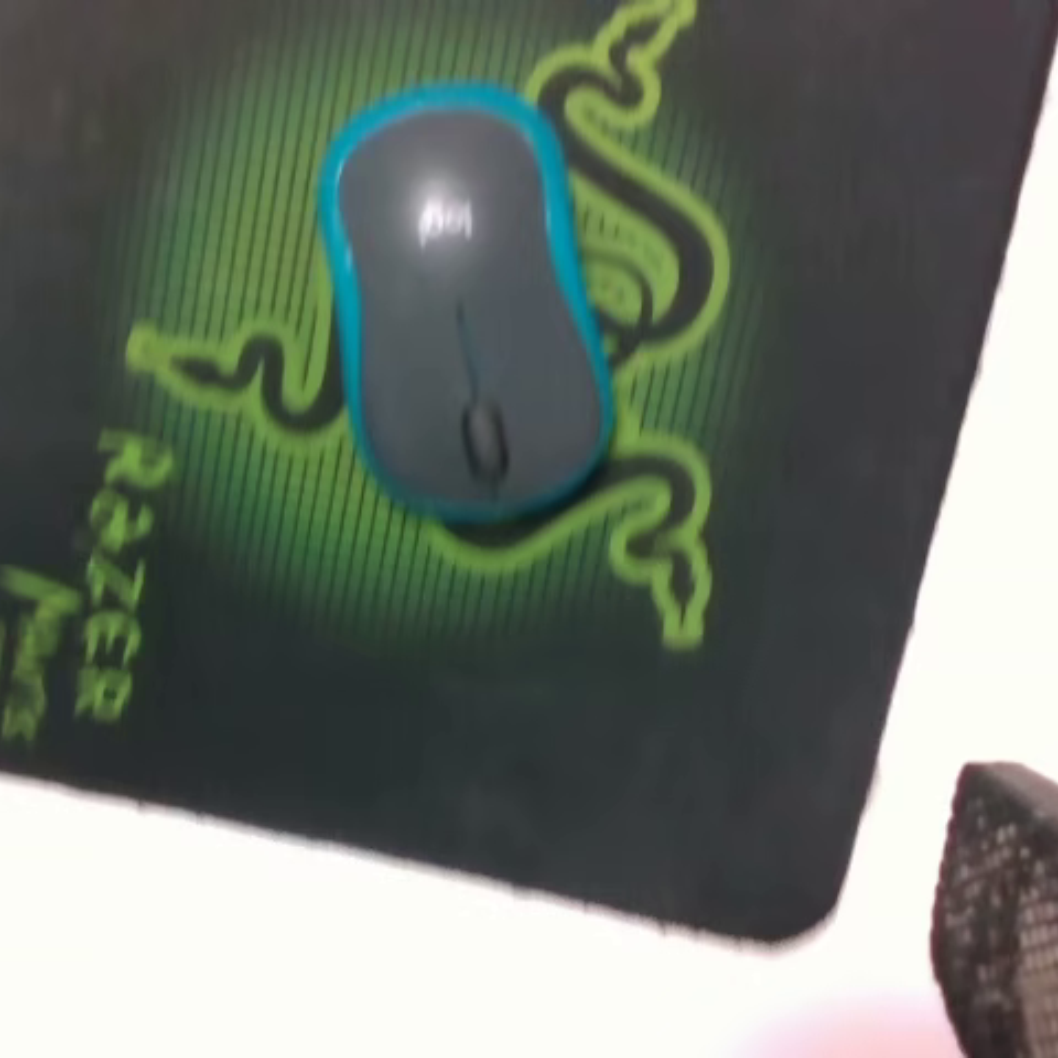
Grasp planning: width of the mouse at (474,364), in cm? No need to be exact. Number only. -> 5
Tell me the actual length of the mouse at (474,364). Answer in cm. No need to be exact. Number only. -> 9
